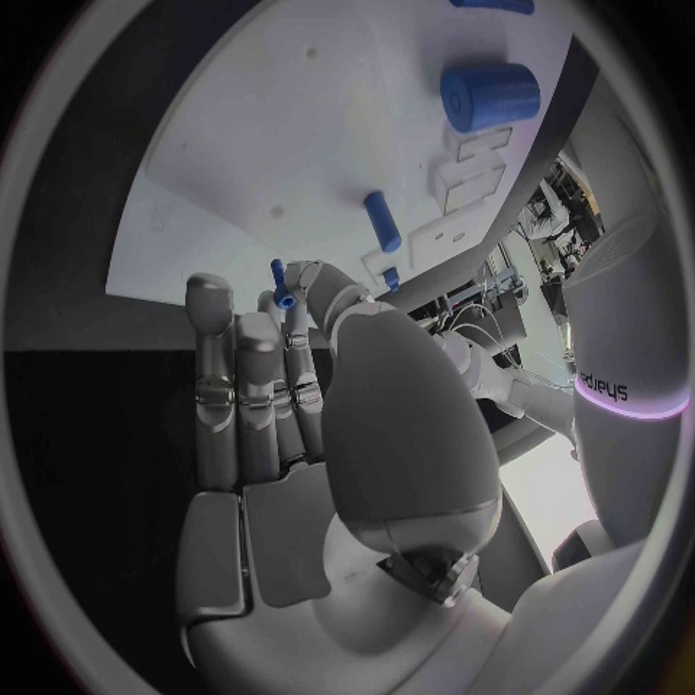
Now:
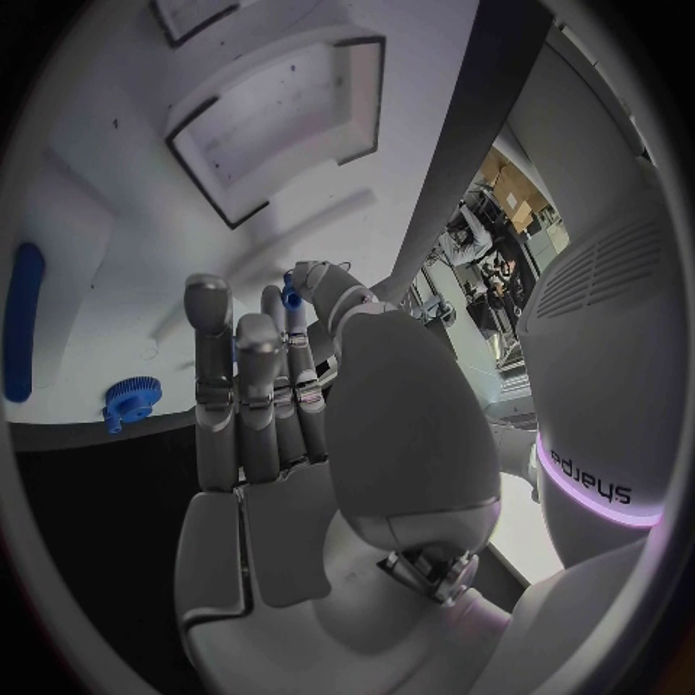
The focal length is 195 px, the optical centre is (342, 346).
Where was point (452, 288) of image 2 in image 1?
[527, 263]
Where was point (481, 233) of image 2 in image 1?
[558, 208]
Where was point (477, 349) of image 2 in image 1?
[547, 334]
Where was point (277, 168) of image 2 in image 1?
[465, 197]
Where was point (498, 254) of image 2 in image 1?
[576, 233]
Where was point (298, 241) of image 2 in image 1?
[451, 219]
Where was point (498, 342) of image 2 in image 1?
[569, 331]
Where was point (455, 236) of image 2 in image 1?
[532, 208]
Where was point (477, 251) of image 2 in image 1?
[554, 226]
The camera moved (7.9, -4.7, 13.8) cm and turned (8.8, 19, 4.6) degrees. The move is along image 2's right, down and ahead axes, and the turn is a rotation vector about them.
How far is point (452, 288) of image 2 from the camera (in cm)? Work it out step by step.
In image 1: (527, 263)
Lens distortion: too large to triangulate
Depth by eye ~ 299.3 cm
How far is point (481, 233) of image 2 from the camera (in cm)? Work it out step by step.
In image 1: (558, 208)
Lens distortion: too large to triangulate
Depth by eye ~ 182.8 cm
